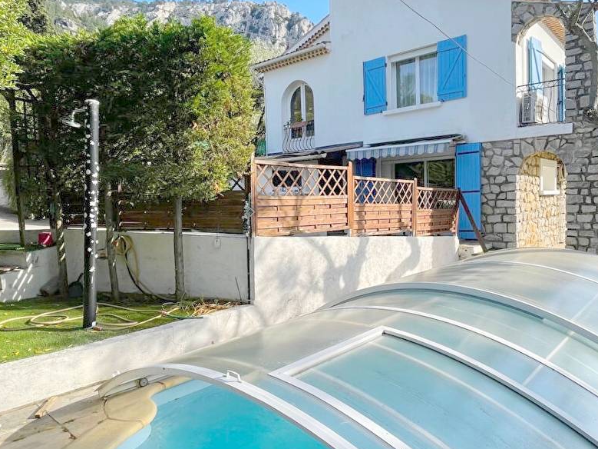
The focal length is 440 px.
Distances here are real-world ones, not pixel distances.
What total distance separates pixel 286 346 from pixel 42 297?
744 centimetres

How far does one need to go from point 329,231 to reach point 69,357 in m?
5.41

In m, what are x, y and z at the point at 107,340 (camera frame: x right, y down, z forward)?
(-2.55, 1.56, 6.28)

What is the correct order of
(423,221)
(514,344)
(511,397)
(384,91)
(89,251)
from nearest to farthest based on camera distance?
(511,397), (514,344), (89,251), (423,221), (384,91)

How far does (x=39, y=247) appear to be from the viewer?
379 inches

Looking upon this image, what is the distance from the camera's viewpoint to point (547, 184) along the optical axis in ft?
53.7

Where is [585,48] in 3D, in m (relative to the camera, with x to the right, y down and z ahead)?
(8.06, -4.92, 11.73)

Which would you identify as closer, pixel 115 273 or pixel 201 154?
pixel 201 154

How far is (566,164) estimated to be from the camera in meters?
12.5

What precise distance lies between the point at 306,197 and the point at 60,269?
203 inches

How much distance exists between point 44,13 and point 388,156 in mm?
24450

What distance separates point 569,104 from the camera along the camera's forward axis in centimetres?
1235

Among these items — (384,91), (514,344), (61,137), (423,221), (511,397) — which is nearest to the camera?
(511,397)

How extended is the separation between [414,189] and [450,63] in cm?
571

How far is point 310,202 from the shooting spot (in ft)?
29.3

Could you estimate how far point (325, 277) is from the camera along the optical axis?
9.24m

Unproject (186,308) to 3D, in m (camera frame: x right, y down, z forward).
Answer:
(-1.94, 1.47, 8.01)

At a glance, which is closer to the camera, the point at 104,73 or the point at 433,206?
the point at 104,73

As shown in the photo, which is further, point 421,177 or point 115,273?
point 421,177

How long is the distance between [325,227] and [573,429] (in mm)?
6525

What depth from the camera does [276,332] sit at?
168 inches

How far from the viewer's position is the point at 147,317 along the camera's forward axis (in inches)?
301

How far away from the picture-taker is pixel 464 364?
339 cm
